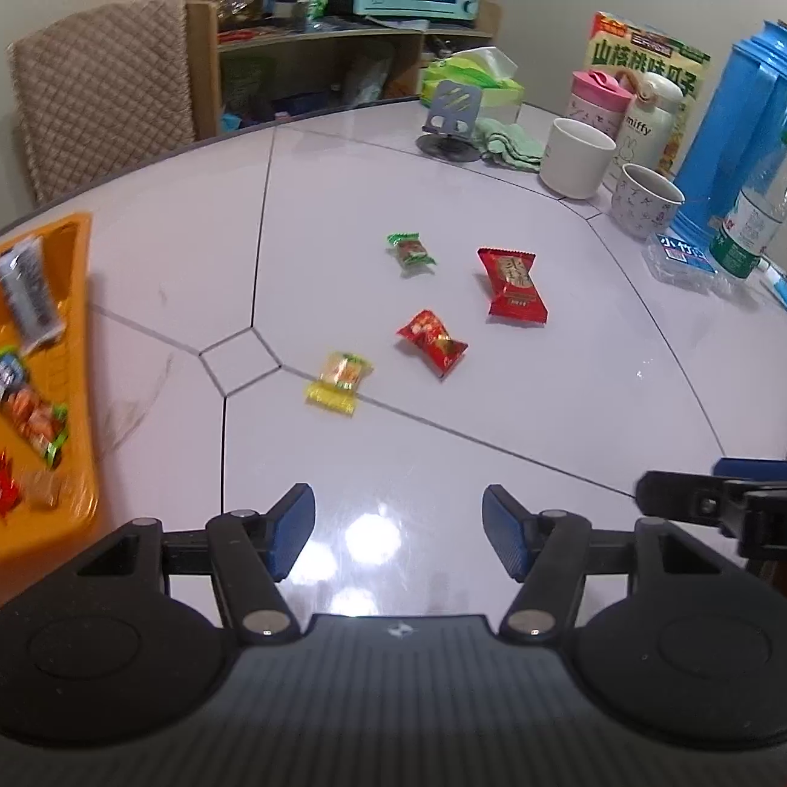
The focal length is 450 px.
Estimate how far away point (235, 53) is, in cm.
103.1
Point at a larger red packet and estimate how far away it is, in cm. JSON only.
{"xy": [512, 283], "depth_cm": 34.5}
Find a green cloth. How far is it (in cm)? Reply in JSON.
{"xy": [507, 144], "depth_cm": 51.6}
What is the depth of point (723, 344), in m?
0.393
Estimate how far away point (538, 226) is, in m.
0.459
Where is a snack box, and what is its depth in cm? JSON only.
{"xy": [650, 58], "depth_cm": 47.8}
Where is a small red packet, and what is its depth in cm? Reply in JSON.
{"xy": [432, 341], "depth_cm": 31.0}
